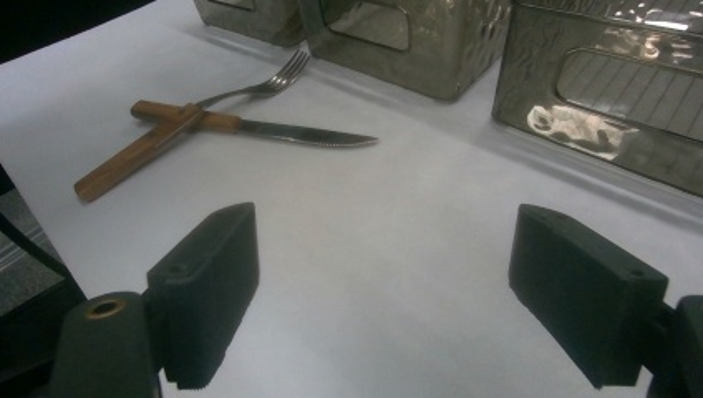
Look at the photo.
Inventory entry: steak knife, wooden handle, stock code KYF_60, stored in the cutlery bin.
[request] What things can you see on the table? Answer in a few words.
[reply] A fork, a knife and clear bins
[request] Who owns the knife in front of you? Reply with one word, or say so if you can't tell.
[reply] Unknown
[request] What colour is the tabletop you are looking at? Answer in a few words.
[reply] White or light grey
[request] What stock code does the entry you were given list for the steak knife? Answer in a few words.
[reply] KYF_60
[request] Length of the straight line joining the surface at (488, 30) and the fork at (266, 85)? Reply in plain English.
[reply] Measured point to point, the surface at (488, 30) and the fork at (266, 85) are 6.9 in apart.
